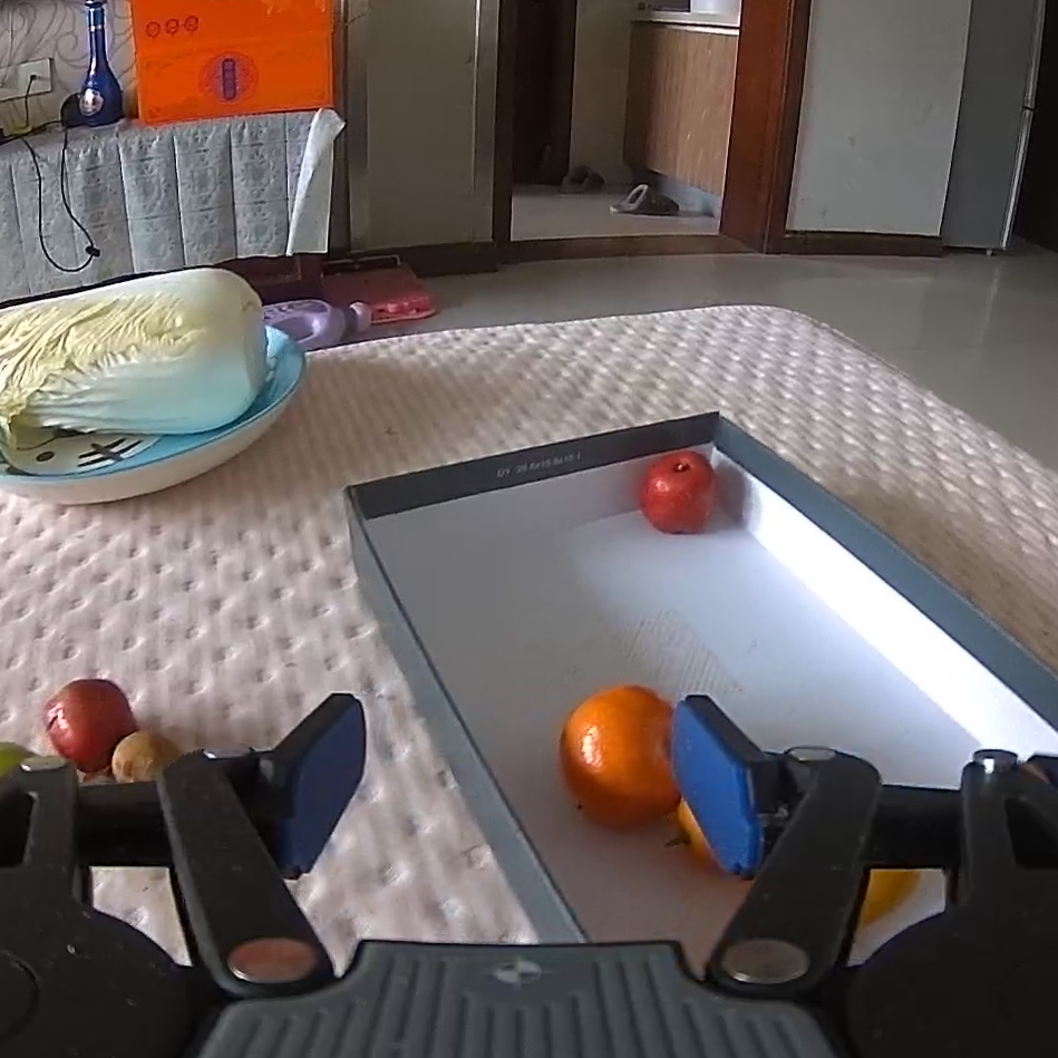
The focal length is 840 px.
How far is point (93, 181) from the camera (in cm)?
138.5
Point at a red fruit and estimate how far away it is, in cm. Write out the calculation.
Position in the image: (680, 481)
Edge pixels: (676, 453), (676, 533)
Span in the image = 533 - 453 = 80 px
Actual span ~ 3.4 cm
Depth = focal length * actual span / span in the image = 840 * 3.4 / 80 = 35.7 cm
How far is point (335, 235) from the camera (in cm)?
194.6
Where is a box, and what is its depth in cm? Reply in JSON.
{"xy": [229, 18], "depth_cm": 131.9}
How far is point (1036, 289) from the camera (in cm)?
271.8
